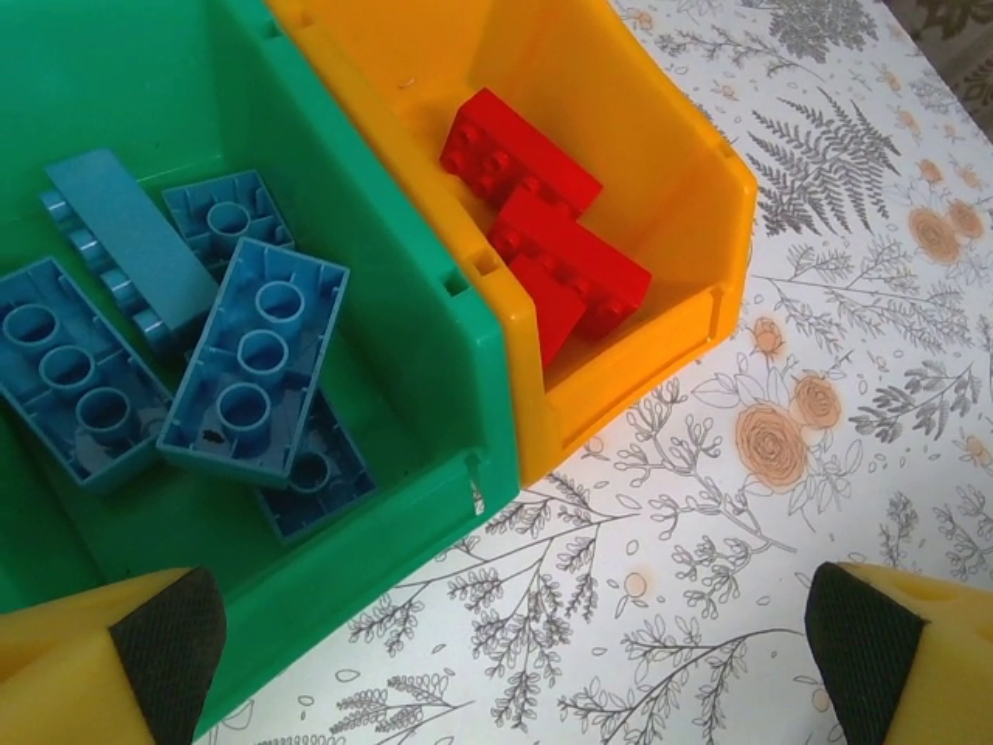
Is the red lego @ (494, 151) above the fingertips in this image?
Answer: Yes.
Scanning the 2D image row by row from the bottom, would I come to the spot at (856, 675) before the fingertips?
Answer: Yes.
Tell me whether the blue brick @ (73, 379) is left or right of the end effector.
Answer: Confirmed: left.
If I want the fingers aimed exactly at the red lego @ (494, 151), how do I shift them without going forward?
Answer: The move is 0.6 centimetres left and 4.6 centimetres up.
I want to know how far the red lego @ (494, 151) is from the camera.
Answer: Roughly 24.1 centimetres.
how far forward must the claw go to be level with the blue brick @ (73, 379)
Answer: 8.3 centimetres forward.
